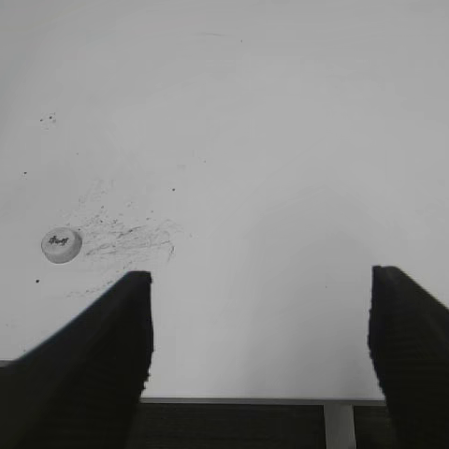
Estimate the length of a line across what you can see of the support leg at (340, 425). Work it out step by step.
Physical size ~ 5.9 cm
Opposite edges: (324, 427), (353, 425)
Size in pixels = sqrt((353 - 324)**2 + (427 - 425)**2) = 29 px
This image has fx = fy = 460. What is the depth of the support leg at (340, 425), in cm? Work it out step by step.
Depth = focal length * physical size / size in pixels = 460 * 5.9 / 29 = 93.6 cm
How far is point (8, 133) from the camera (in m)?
0.485
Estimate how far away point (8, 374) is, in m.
0.074
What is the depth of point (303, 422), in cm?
104.8
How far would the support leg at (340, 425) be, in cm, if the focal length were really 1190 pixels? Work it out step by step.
Depth = focal length * physical size / size in pixels = 1190 * 5.9 / 29 = 242.1 cm
